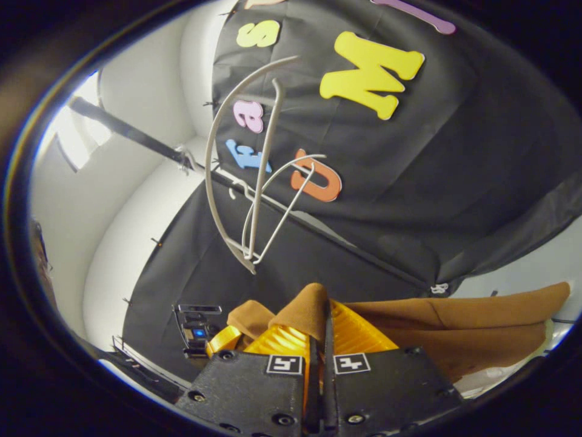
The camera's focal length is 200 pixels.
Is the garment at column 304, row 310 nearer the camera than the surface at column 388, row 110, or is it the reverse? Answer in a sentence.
Checking the garment at column 304, row 310 against the surface at column 388, row 110, the one with less depth is the garment at column 304, row 310.
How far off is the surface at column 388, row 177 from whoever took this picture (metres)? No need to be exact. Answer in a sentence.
The estimated depth of the surface at column 388, row 177 from the camera is 0.72m.
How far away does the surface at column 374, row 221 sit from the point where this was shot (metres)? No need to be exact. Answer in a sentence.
The distance between the lens and the surface at column 374, row 221 is 0.97m.
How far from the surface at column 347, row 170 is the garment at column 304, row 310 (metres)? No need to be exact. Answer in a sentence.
The real-world distance between the garment at column 304, row 310 and the surface at column 347, row 170 is approximately 0.80m.
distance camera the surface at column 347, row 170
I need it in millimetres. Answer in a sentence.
The camera sees the surface at column 347, row 170 at a depth of 817mm.
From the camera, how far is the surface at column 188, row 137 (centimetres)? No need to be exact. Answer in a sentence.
The distance between the lens and the surface at column 188, row 137 is 216cm.
